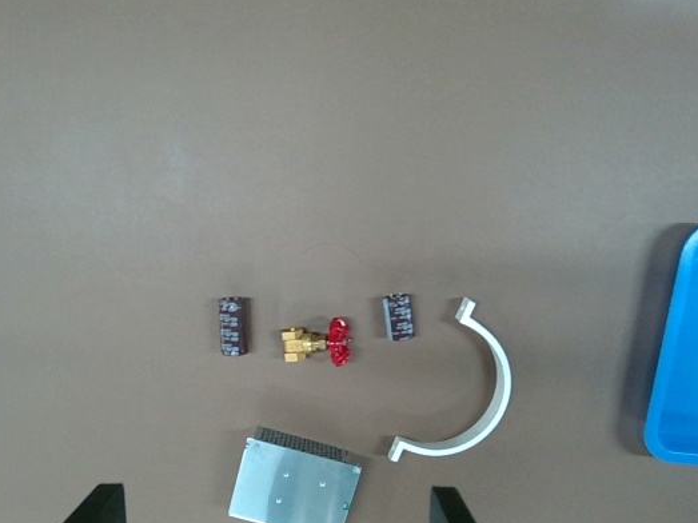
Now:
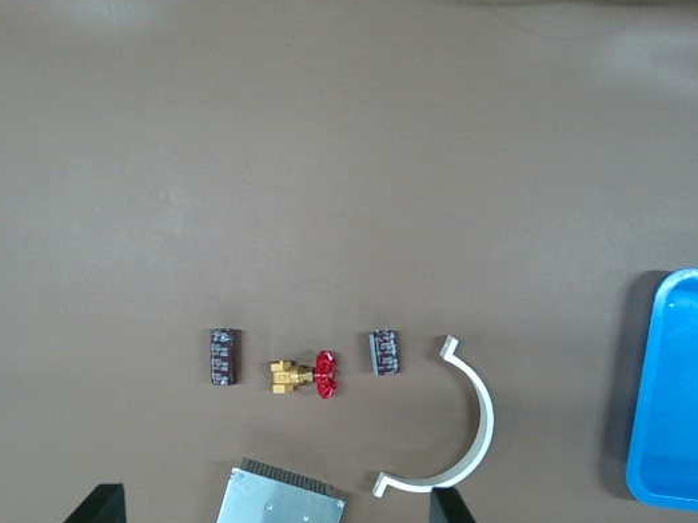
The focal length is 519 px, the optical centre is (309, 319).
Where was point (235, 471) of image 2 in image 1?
[250, 441]
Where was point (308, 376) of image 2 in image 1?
[321, 344]
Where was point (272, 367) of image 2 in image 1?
[284, 335]
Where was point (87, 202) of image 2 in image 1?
[81, 167]
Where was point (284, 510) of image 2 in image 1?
[301, 477]
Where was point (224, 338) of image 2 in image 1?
[233, 307]
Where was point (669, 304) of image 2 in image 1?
[696, 258]
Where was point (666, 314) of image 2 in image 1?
[693, 268]
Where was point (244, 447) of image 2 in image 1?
[258, 416]
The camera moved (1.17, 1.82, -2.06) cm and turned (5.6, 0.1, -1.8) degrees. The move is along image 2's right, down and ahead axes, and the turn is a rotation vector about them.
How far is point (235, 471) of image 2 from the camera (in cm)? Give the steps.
In image 1: (250, 441)
Lens distortion: small
Without the rotation = (250, 441) rotated by (-5.6, -0.1, 1.8) degrees = (243, 494)
Shift in y = 494 - 471 = 23 px
Pixels from centre = 494 - 319 = 175 px
Depth = (focal length * move down - pixels from centre * move ahead) / shift = (519 * 1.82 - 175 * (-2.06)) / 23 = (944.58 - (-360.5)) / 23 = 1305.08 / 23 = 56.7 cm
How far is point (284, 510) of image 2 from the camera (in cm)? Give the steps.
In image 1: (301, 477)
Lens distortion: small
Without the rotation = (301, 477) rotated by (-5.6, -0.1, 1.8) degrees = (294, 534)
Shift in y = 534 - 510 = 24 px
Pixels from centre = 534 - 319 = 215 px
Depth = (focal length * move down - pixels from centre * move ahead) / shift = (519 * 1.82 - 215 * (-2.06)) / 24 = (944.58 - (-442.9)) / 24 = 1387.48 / 24 = 57.8 cm
